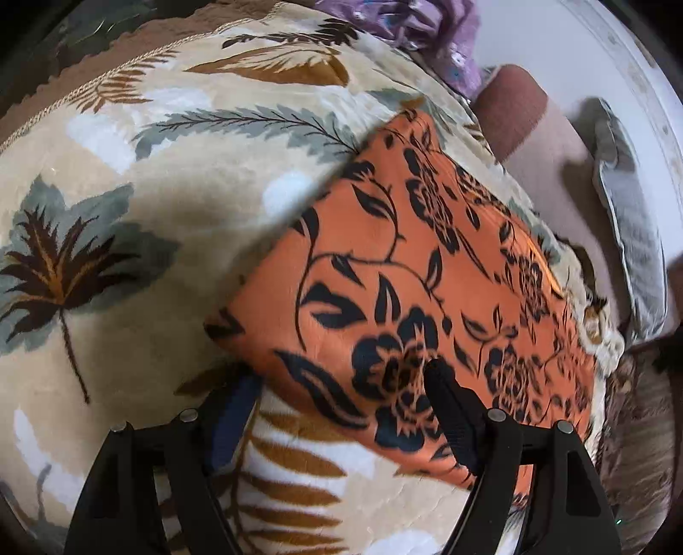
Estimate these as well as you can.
The distance between the lens and pixel (519, 379) is one hundred sixty-seven millimetres.
Of the cream leaf-print blanket at pixel (127, 205) and the brown bolster at pixel (512, 106), the more remote from the camera is the brown bolster.
The straight-line distance between pixel (405, 107) and pixel (519, 379) is three hundred twenty millimetres.
Checking pixel (345, 276) against pixel (429, 249), the farther from the camera turns out to be pixel (429, 249).
The vector from the brown bolster at pixel (512, 106) to the cream leaf-print blanket at pixel (127, 205) has a length of five hundred fifty-one millimetres.
When pixel (400, 371) and pixel (405, 107) are compared by camera distance, the farther is pixel (405, 107).
The estimated depth of pixel (352, 371) from the camera is one hundred six millimetres.
Pixel (334, 353) sits one hundred four millimetres from the camera.
